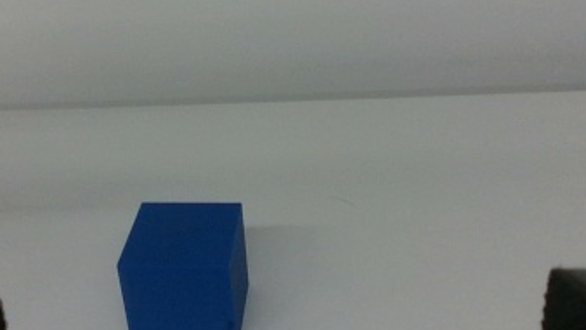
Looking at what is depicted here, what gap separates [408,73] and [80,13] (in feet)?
0.894

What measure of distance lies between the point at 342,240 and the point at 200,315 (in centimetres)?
11.3

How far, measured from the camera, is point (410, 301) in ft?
1.295

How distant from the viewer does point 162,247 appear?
0.349m

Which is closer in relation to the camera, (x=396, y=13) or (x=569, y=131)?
(x=569, y=131)

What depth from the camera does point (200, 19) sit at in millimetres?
627

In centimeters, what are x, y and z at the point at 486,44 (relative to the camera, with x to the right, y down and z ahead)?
(15.6, -9.8, 64.3)

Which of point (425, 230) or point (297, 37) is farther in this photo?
point (297, 37)

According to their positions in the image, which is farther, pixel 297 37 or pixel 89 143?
pixel 297 37

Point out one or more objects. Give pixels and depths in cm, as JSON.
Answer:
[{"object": "blue cube", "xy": [184, 277], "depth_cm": 34.2}]

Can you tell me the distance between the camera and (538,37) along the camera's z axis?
0.641 metres

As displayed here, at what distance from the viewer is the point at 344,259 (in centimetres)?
42.4

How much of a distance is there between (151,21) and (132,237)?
313 mm

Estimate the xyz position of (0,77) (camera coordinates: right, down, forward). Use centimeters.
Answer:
(-24.6, -7.4, 64.8)

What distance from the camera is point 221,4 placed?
62.0cm

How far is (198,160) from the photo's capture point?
1.698 ft

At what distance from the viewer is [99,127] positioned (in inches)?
22.08

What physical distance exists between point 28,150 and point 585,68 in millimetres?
444
